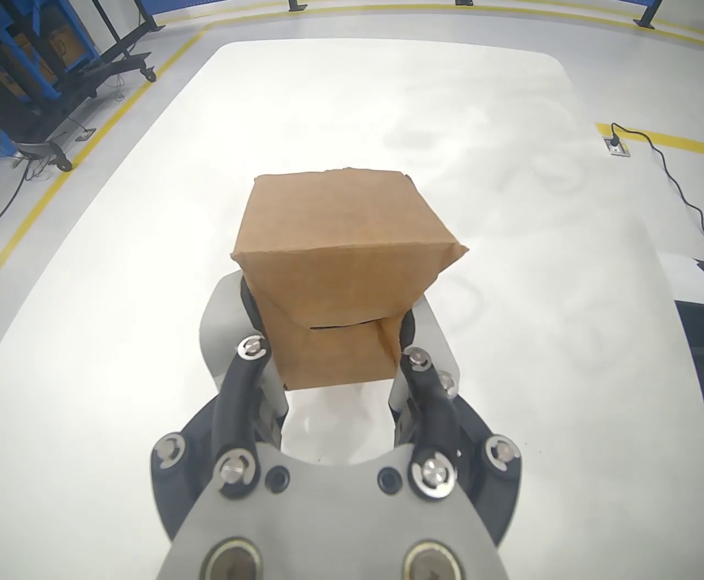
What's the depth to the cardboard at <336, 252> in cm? 8.5 centimetres.
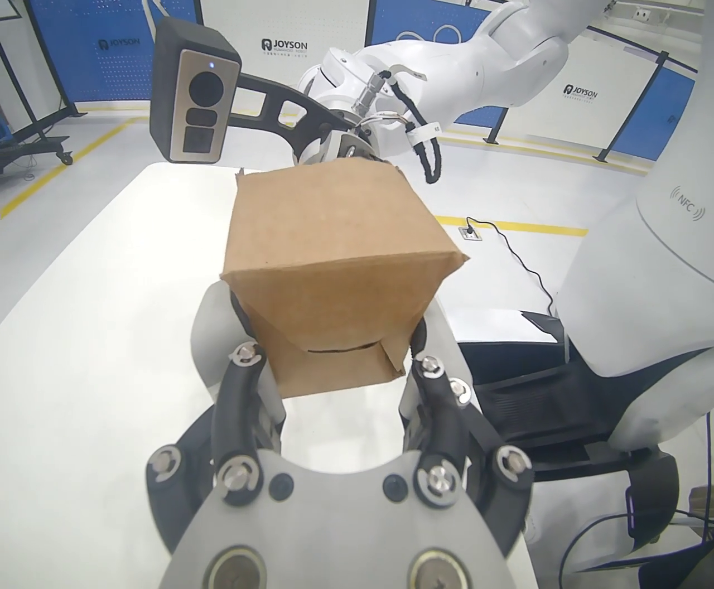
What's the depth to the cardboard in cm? 8.0 centimetres.
